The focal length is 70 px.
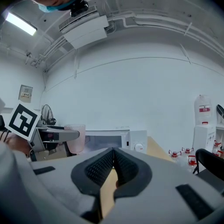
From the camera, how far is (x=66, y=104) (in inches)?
51.05

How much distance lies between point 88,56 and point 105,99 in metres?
1.184

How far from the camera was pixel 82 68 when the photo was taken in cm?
125.1

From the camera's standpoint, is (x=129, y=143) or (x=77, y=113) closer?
(x=129, y=143)

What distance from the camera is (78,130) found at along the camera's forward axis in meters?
0.204

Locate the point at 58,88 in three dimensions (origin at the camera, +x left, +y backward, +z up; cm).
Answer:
(138.0, -141.8, 60.8)

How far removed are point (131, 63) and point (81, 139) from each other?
1293 mm

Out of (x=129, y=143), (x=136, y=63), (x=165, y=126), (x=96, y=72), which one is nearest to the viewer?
(x=129, y=143)

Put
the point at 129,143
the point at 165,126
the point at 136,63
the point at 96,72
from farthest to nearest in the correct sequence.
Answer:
the point at 96,72 → the point at 136,63 → the point at 165,126 → the point at 129,143

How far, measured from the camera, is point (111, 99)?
103.6 centimetres

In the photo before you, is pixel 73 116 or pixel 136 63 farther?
pixel 73 116

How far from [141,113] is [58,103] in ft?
5.922

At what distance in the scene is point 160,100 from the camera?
83.3cm

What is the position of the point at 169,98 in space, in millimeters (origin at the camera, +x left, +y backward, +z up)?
(-865, -792, 207)

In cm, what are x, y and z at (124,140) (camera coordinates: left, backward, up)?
(-6.2, -31.2, -14.2)

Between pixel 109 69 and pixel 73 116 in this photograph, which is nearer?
pixel 109 69

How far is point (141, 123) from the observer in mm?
898

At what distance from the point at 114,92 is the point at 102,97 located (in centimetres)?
21.3

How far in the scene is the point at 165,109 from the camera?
2.652 feet

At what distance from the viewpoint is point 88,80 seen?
1179 mm

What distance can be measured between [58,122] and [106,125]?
1238mm

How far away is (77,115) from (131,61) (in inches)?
55.42

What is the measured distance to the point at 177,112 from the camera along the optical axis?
2.456ft
